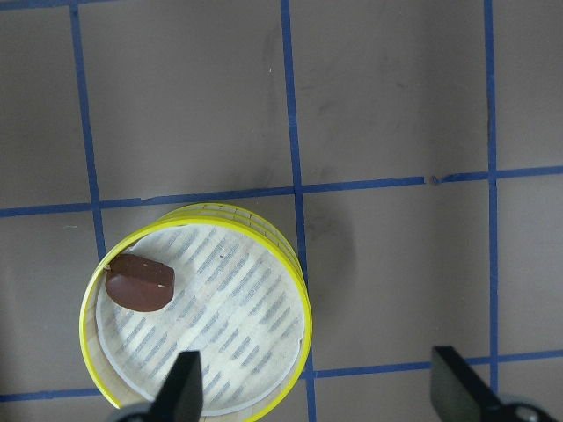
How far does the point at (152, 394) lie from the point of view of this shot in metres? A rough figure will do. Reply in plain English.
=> The range from the camera to the point at (152, 394) is 0.42 m.
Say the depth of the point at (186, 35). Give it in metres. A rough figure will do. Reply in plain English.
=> The distance between the lens and the point at (186, 35) is 0.47 m.
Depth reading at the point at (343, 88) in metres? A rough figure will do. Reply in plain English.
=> From where the picture was taken, the point at (343, 88) is about 0.48 m away.
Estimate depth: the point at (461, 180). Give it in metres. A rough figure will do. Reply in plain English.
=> The distance from the camera to the point at (461, 180) is 0.50 m.
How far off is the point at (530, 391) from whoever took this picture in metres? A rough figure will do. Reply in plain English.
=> The scene depth at the point at (530, 391) is 0.53 m.
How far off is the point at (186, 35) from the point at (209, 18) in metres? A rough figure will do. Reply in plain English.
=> From the point at (209, 18) to the point at (186, 35) it is 0.03 m.
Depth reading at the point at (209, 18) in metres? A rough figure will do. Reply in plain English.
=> In this image, the depth of the point at (209, 18) is roughly 0.47 m.
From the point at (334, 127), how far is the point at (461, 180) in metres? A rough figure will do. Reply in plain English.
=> distance from the point at (334, 127) to the point at (461, 180) is roughly 0.17 m
